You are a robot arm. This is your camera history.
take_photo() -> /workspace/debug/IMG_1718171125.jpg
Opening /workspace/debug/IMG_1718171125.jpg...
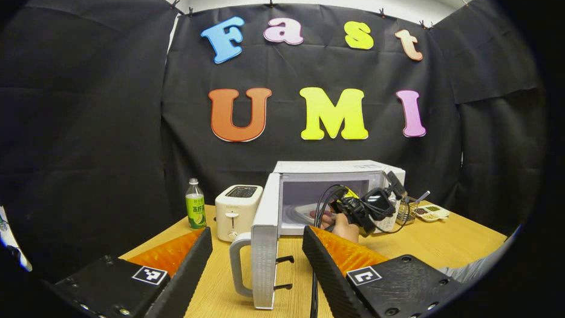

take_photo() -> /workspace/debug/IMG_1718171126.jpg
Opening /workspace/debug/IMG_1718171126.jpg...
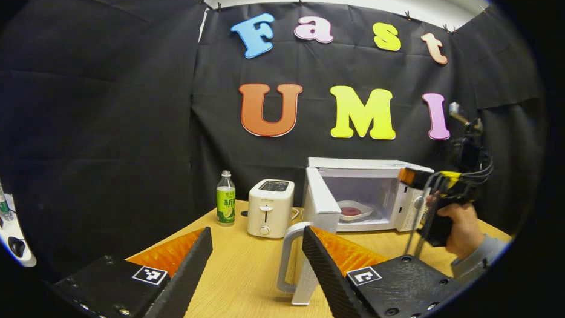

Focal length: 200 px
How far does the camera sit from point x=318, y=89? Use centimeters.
approximately 88.7 centimetres
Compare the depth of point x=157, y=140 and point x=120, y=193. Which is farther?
point x=157, y=140
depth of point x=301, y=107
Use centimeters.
approximately 89.5 centimetres
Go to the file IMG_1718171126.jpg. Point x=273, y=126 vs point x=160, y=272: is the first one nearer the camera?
no
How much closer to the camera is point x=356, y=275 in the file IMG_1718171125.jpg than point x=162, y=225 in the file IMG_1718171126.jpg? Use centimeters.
66.7 centimetres
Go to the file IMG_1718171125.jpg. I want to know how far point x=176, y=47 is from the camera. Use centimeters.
approximately 82.2 centimetres
